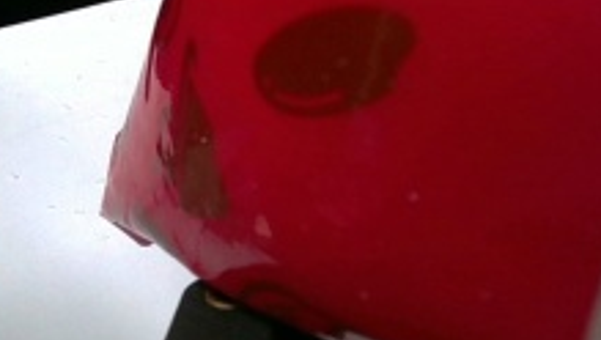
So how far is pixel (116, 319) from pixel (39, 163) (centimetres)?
around 10.0 cm

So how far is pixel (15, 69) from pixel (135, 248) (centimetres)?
around 16.8 cm

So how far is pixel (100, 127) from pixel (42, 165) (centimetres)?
around 3.6 cm

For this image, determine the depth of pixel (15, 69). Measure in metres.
around 0.323 m

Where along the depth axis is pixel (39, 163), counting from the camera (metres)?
around 0.258 m

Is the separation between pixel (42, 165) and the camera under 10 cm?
no

